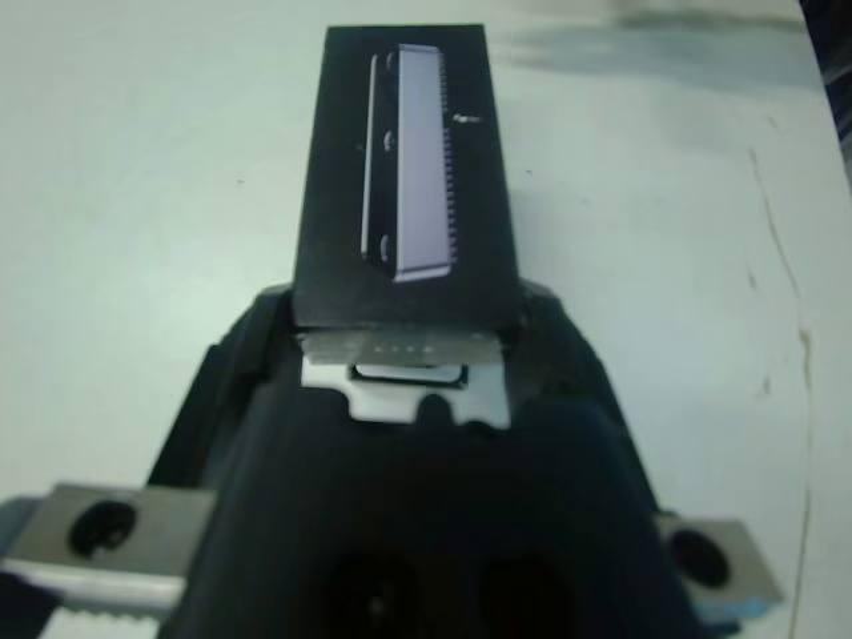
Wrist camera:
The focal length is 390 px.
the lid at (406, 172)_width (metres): 0.053
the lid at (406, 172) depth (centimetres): 10.7
